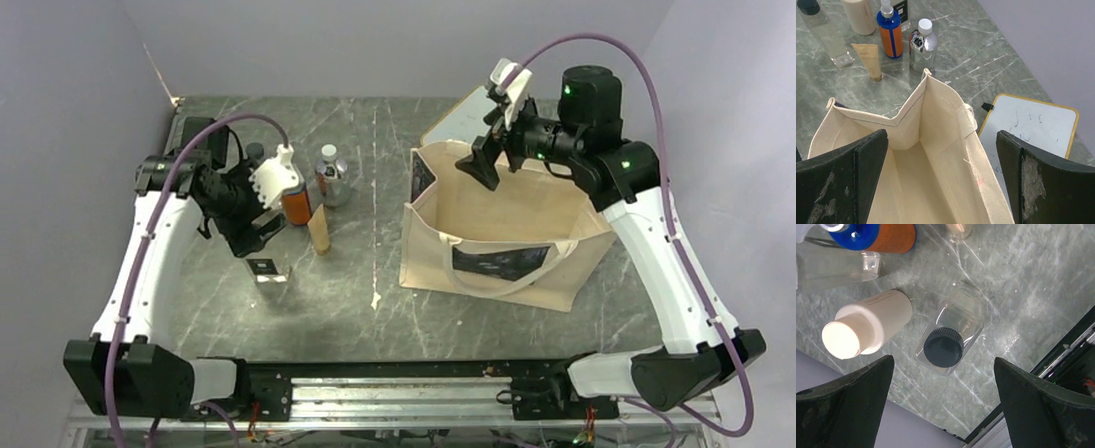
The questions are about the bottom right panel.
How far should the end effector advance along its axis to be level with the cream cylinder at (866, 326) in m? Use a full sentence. Moving straight along its axis, the tool tip reaches the level of the cream cylinder at (866, 326) after 0.066 meters.
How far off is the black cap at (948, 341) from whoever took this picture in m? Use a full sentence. From where the picture was taken, the black cap at (948, 341) is about 0.155 meters away.
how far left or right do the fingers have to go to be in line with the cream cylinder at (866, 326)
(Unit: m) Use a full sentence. To be in line with the cream cylinder at (866, 326), the fingertips should slide 0.095 meters left.
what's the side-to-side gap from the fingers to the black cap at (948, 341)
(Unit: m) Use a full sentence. The arm's lateral step to align the jaws with the black cap at (948, 341) is 0.001 meters right.
